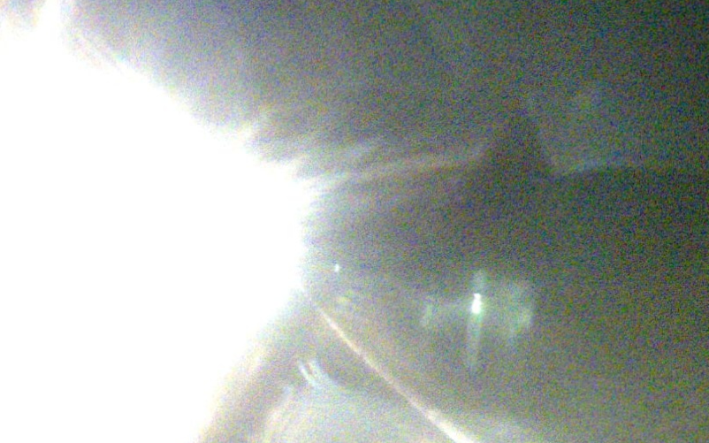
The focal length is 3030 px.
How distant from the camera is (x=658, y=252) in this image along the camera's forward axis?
32085mm

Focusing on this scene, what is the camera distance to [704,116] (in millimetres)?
38144

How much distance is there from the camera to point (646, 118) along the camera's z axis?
146ft

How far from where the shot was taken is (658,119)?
44562 millimetres

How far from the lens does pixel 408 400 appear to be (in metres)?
24.6

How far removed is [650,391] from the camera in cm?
2171

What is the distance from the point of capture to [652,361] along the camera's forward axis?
23.6m

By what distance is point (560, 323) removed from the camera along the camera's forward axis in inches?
1267

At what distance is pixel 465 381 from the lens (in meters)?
24.5

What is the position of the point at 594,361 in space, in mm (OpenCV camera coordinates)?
(2091, 1213, 26490)
